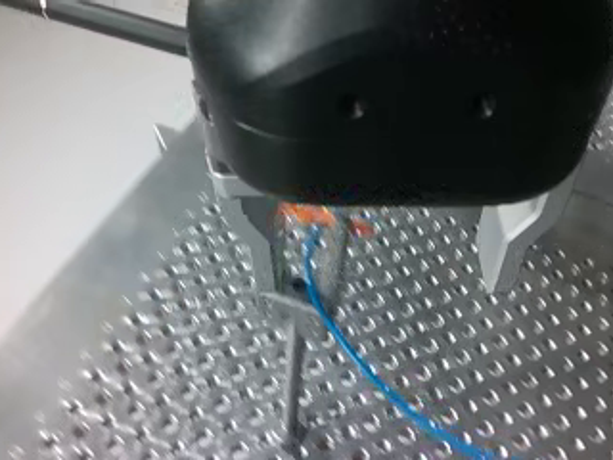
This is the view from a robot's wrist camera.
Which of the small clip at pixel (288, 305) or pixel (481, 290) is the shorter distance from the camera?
small clip at pixel (288, 305)
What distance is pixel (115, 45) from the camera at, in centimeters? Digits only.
64.2
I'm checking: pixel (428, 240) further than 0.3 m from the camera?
yes
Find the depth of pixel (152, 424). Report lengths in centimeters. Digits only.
31.2
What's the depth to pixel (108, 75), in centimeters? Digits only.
60.4
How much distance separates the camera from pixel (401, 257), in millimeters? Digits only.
397
